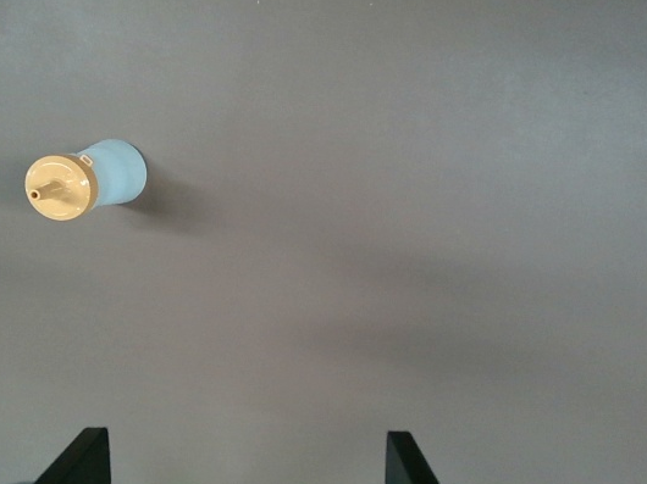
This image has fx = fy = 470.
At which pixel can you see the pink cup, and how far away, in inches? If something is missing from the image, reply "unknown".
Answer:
unknown
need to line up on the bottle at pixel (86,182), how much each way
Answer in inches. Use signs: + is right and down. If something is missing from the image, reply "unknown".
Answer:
(-5.8, -4.1)
